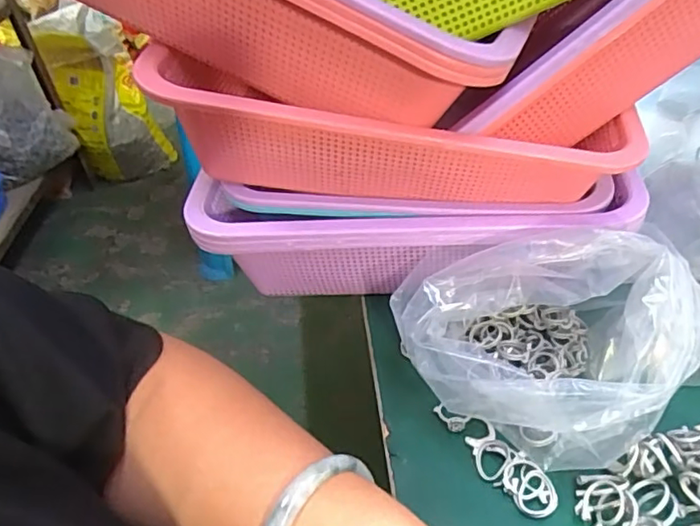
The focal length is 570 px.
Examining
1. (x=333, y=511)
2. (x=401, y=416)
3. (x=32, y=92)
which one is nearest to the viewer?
(x=333, y=511)

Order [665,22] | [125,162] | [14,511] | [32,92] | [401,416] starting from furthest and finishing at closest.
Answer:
[125,162]
[32,92]
[401,416]
[665,22]
[14,511]

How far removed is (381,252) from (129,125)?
5.316 feet

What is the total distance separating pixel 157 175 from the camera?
1886 millimetres

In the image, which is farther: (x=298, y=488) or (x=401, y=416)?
(x=401, y=416)

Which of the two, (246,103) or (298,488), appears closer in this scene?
(298,488)

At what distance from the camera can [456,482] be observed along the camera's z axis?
316 mm

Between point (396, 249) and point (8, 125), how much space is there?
1.439m

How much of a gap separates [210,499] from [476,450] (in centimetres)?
15.1

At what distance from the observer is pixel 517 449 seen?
320mm

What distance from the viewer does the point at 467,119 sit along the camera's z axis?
320 millimetres

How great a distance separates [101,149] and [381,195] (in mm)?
1615

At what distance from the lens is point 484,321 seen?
0.377 metres

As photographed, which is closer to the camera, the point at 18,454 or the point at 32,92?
the point at 18,454

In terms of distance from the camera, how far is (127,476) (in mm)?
268

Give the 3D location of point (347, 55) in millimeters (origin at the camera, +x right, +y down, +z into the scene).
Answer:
(0, -107, 293)

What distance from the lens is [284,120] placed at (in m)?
0.312

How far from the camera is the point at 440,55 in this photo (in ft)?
0.840

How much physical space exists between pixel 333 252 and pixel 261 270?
6.0 centimetres

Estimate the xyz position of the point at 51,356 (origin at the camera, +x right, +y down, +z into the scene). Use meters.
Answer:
(-0.107, 0.034, 0.219)

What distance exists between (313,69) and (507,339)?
21.0 cm

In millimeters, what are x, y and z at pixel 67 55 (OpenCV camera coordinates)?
(-757, -561, 1616)

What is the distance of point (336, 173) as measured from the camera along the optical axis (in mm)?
356
